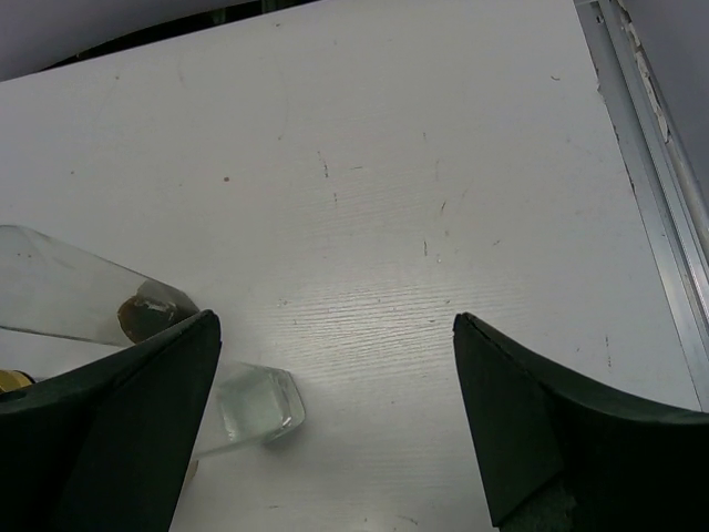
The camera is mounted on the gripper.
The spot at (x=543, y=196) is at a depth of 39.6 cm.
From where the picture was taken, the spot at (x=127, y=417) is about 8.9 cm away.
The photo places the spot at (x=68, y=411) at a depth of 7.0 cm.
The distance between the lens and the spot at (x=54, y=18) is 54.7 cm.
Seen from the camera, the spot at (x=289, y=57) lies at a depth of 49.9 cm.
The depth at the spot at (x=576, y=144) is 40.3 cm.
Relative to the camera, the spot at (x=402, y=105) sits at a depth of 45.1 cm.
The spot at (x=576, y=144) and the spot at (x=54, y=18) sit about 64.1 cm from each other.
